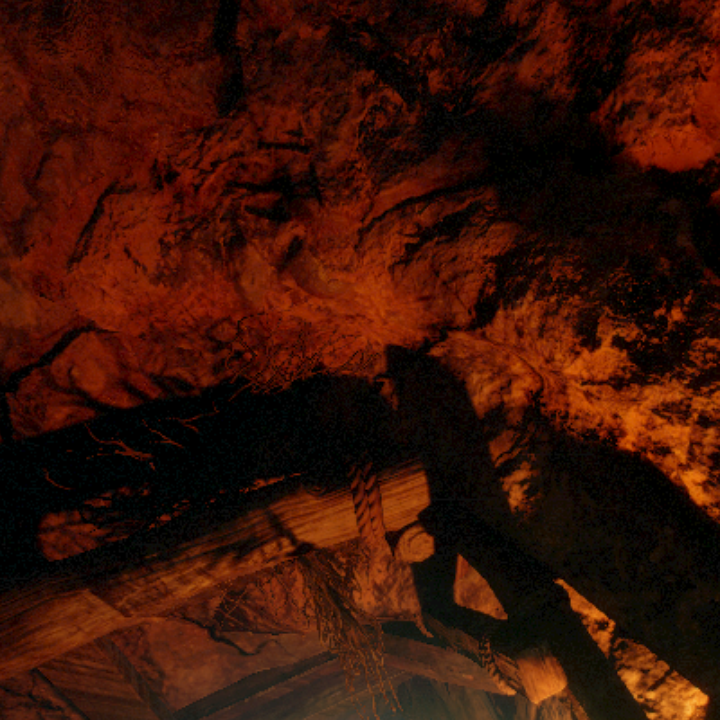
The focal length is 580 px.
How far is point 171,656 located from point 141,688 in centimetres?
51

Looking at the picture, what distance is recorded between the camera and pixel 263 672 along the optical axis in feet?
14.3

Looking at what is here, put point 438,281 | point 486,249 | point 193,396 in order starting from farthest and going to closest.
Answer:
point 193,396, point 438,281, point 486,249

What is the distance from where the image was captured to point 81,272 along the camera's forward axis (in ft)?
8.11

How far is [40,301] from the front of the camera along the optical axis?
255cm

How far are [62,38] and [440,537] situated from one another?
97.1 inches

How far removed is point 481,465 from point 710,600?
108cm

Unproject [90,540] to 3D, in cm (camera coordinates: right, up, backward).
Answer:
(-144, -100, -333)

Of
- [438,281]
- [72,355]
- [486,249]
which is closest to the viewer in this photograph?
[486,249]

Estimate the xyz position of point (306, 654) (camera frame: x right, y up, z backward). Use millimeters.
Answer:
(-383, -2254, -4326)

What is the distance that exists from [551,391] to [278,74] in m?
1.59

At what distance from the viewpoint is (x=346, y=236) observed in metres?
2.31

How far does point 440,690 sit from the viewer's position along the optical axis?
4569 mm

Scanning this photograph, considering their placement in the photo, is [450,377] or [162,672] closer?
[450,377]

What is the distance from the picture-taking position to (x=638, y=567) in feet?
6.33

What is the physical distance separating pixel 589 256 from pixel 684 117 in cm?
44

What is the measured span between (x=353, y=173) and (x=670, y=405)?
56.0 inches

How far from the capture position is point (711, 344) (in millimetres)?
1447

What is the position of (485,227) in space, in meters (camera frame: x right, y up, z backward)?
(0.45, 0.46, -2.02)

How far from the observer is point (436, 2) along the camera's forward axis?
2.10 m

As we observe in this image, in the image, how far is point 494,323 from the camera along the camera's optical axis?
2.13 meters

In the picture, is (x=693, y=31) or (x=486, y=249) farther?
(x=486, y=249)

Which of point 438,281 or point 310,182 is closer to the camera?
point 438,281
